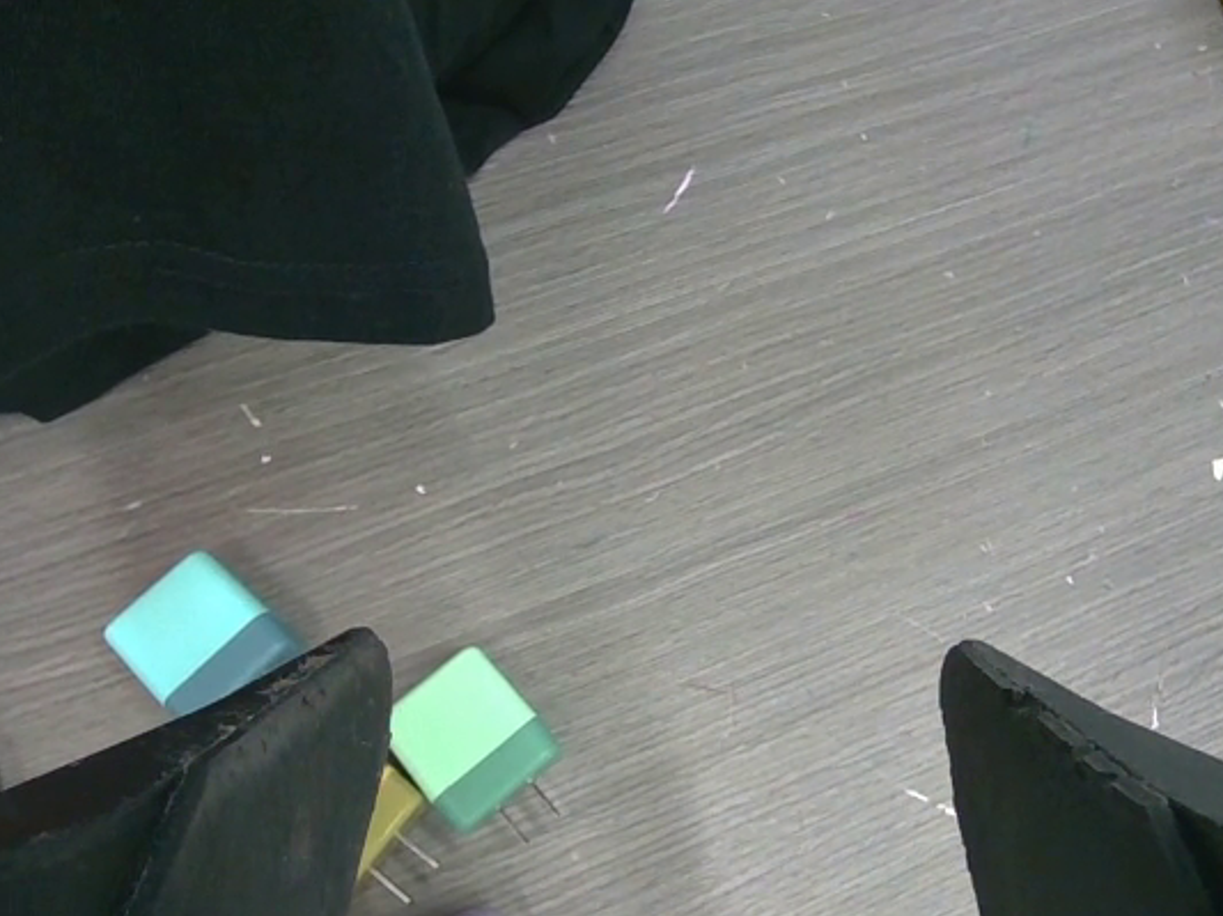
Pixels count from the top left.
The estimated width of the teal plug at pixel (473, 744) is 4.0 cm.
